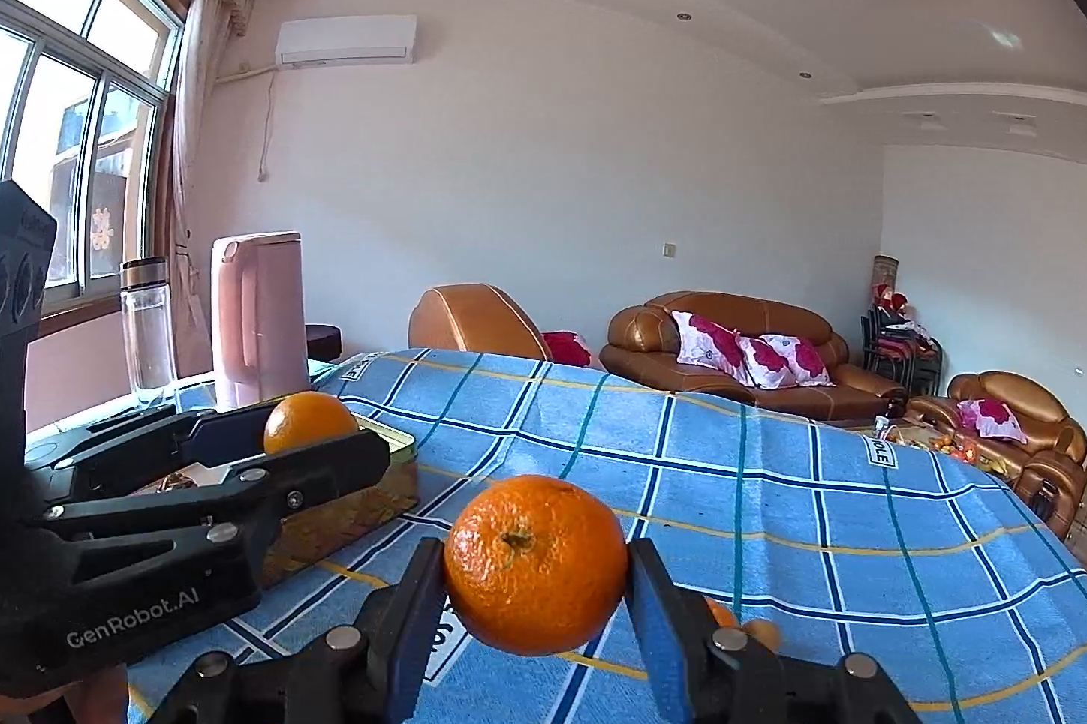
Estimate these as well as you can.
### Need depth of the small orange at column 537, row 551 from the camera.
99 mm

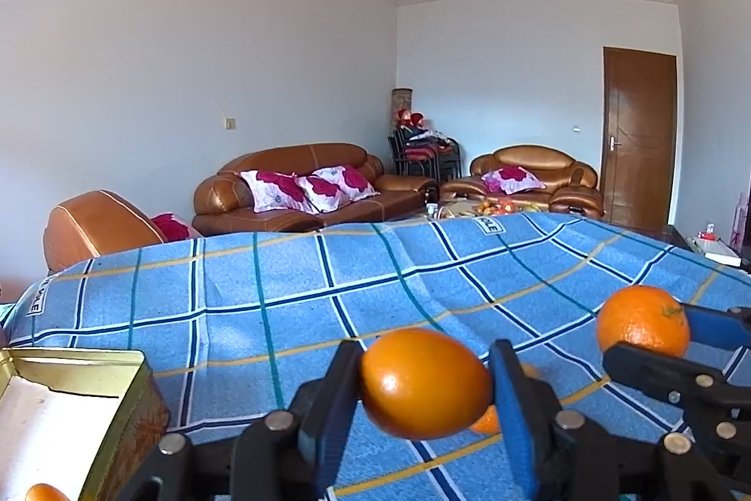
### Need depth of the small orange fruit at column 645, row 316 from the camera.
136 mm

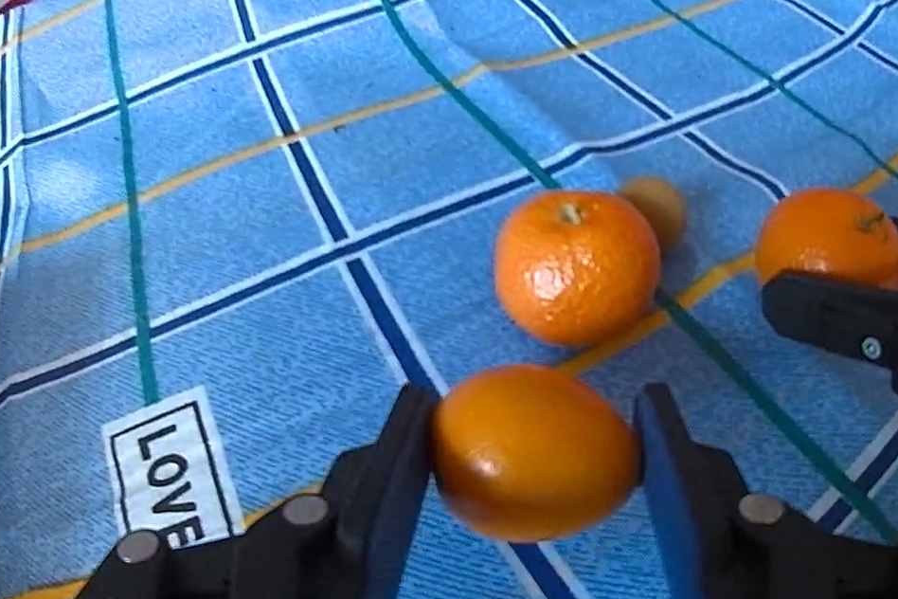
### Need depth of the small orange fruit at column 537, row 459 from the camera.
95 mm

